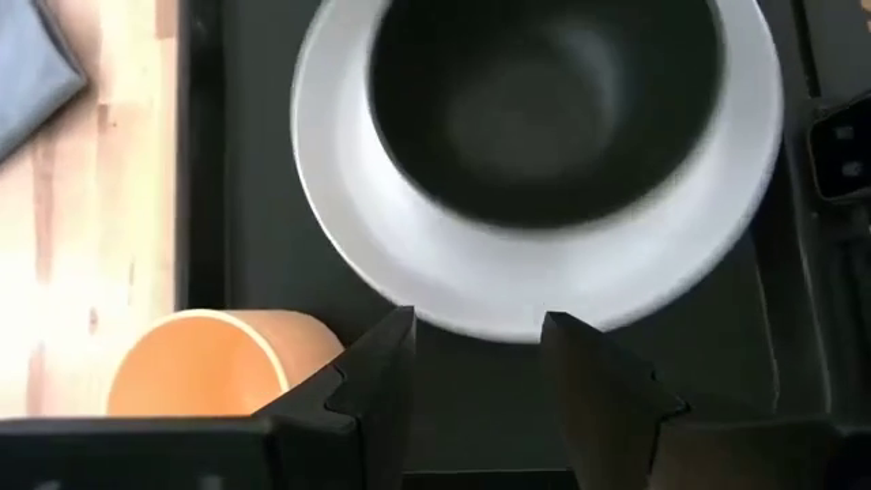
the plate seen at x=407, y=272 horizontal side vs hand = left
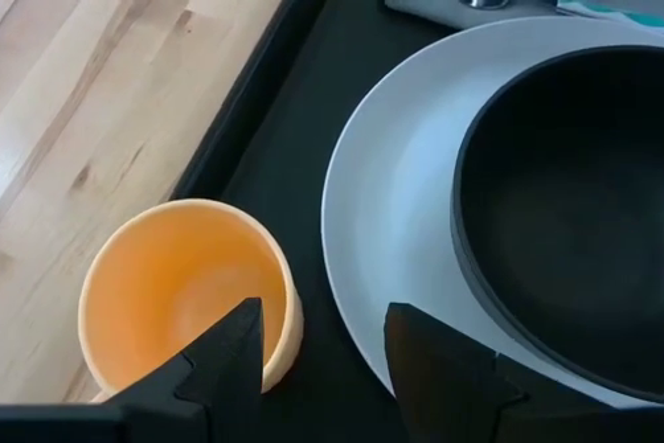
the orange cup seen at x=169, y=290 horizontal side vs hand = left
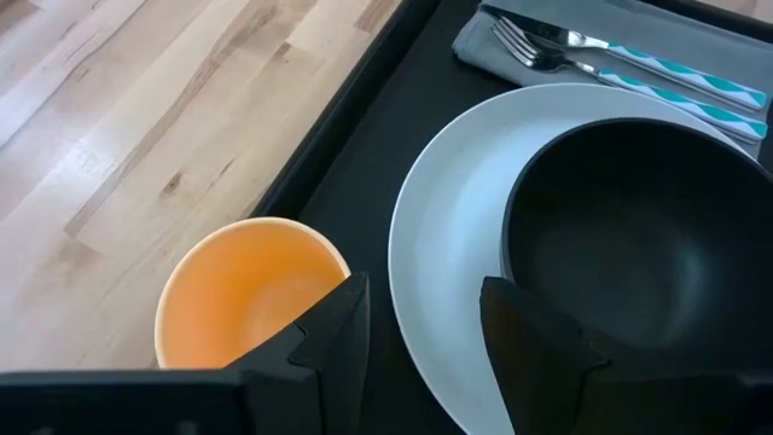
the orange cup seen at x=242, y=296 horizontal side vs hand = left
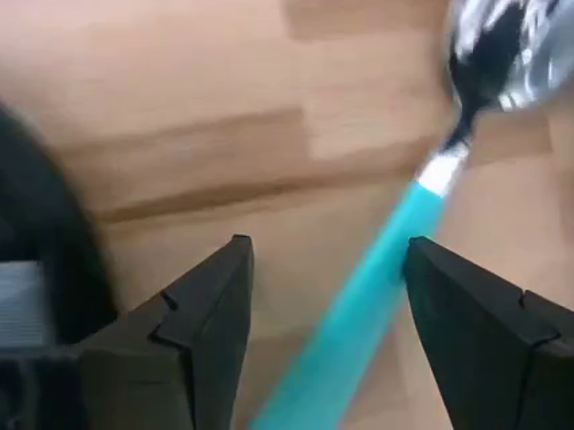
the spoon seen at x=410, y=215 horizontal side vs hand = right
